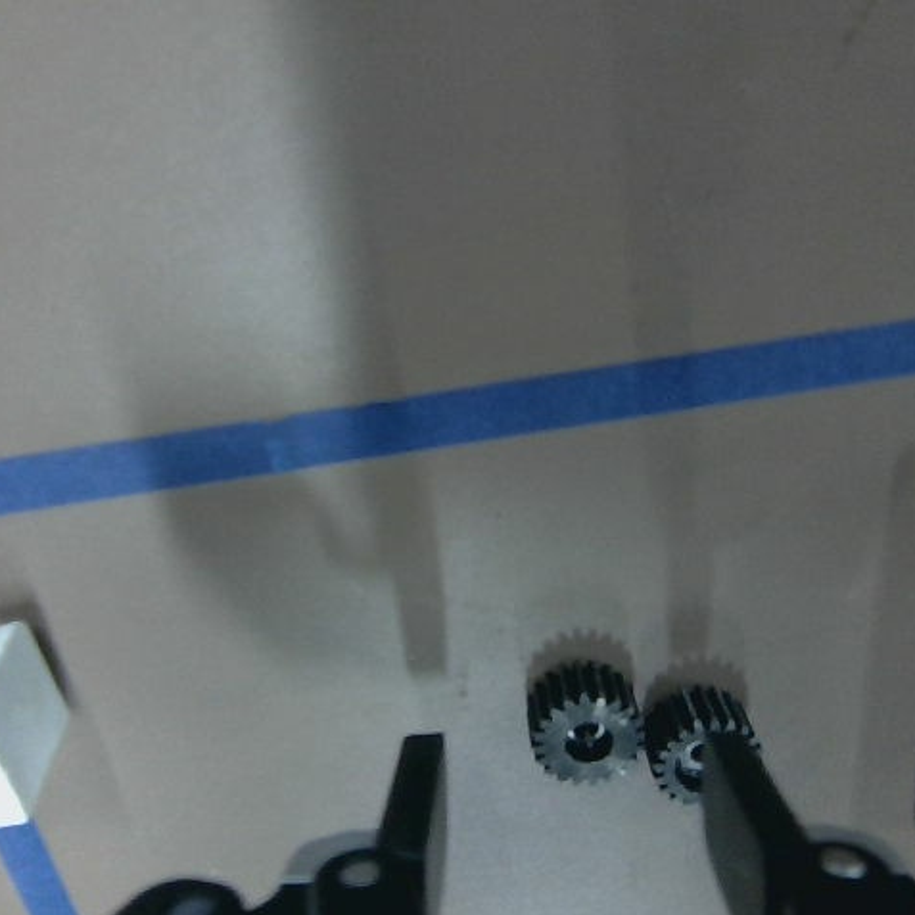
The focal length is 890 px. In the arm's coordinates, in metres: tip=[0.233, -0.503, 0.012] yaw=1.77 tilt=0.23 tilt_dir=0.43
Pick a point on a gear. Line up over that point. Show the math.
Gear: at (586, 727)
Going straight down, the gripper lands at: (566, 744)
Gap right in the picture ≈ 0.004 m
Gap up in the picture ≈ 0.000 m
Picture right, in the arm's axes = (cos(yaw), sin(yaw)) = (cos(1.77), sin(1.77)) = (-0.198, 0.980)
Picture up, in the arm's axes = (-sin(yaw), cos(yaw)) = (-0.980, -0.198)
Move = gap right × picture right + gap up × picture up = 0.004 × (-0.198, 0.980) + 0.000 × (-0.980, -0.198) = (-0.001, 0.004) m
Goal = tip + move = (0.233, -0.503) + (-0.001, 0.004) = (0.232, -0.499) m
Distance to move = √((-0.001)² + 0.004²) = 0.004 m
Lined up already (within 0.02 m)? 0.004 < 0.02, so yes
